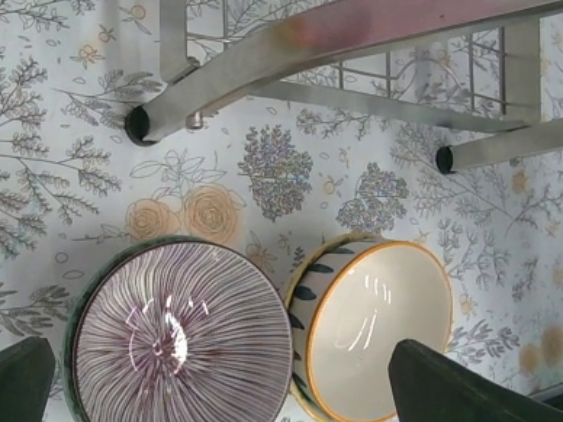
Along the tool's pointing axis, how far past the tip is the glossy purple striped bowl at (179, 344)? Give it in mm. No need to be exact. 91mm
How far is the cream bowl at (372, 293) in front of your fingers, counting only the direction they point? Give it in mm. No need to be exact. 139mm
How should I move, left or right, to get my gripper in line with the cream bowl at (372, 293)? right
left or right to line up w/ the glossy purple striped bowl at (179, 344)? left
